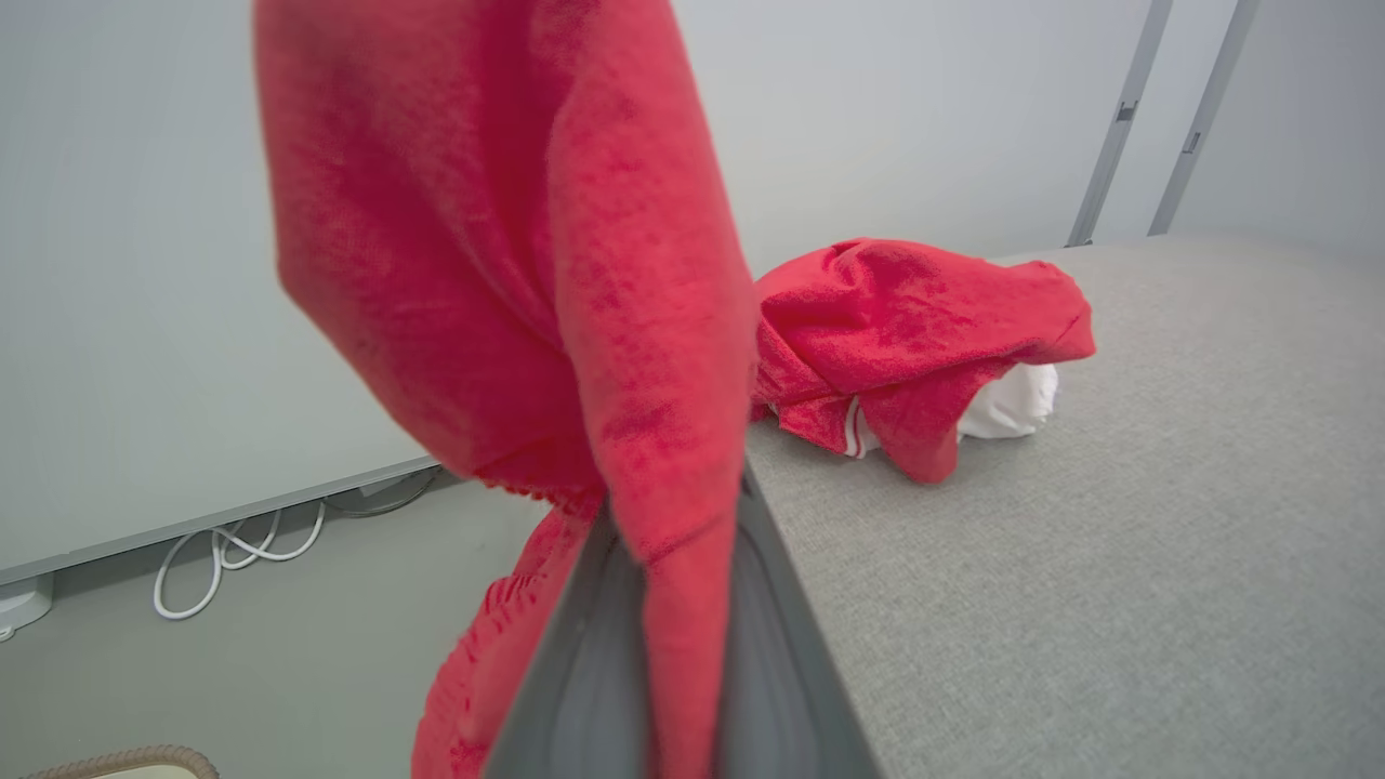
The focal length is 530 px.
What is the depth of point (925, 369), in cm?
21.9
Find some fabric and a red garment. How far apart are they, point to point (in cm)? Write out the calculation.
Fabric: pixel (1098, 607), depth ≈ 20.3 cm
Red garment: pixel (901, 322), depth ≈ 23.3 cm
Difference across the image ≈ 13.4 cm
Depth difference = 23.3 - 20.3 = 3.0 cm
Total distance = sqrt(difference across the image^2 + depth difference^2) = sqrt(13.4^2 + 3.0^2) = 13.7 cm
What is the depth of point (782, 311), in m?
0.26
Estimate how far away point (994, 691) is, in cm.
18.1
